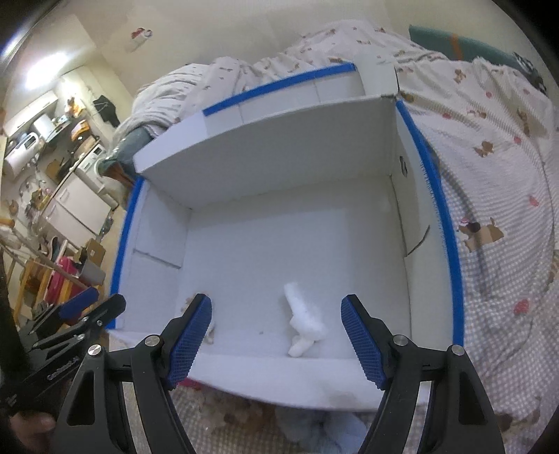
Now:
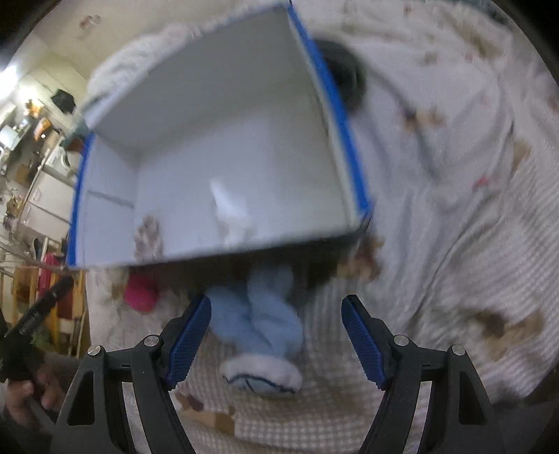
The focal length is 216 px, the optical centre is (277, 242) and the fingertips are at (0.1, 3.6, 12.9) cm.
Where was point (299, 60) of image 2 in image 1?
[392, 157]
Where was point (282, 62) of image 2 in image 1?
[371, 155]
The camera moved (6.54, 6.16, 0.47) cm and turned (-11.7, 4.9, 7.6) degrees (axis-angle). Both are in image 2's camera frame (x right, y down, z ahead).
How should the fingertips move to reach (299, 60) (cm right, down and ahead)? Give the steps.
Same point in image 1: (392, 157)
Lens distortion: too large to triangulate
Estimated depth ~ 18.6 cm
Right of the camera ~ 2.5 cm
Down from the camera ~ -21.5 cm
From the fingertips = (right, down, depth) - fingertips = (2.5, -21.5, 18.6) - (0.1, 3.6, 12.9) = (2.4, -25.1, 5.7) cm
Would closing now pinch that exact spot? no
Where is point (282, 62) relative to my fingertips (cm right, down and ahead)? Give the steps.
Same point in image 1: (371, 155)
Lens distortion: too large to triangulate
Estimated depth ~ 18.9 cm
Right of the camera ~ 0.5 cm
Down from the camera ~ -21.3 cm
From the fingertips = (right, down, depth) - fingertips = (0.5, -21.3, 18.9) - (0.1, 3.6, 12.9) = (0.4, -24.9, 6.0) cm
Would closing now pinch that exact spot? no
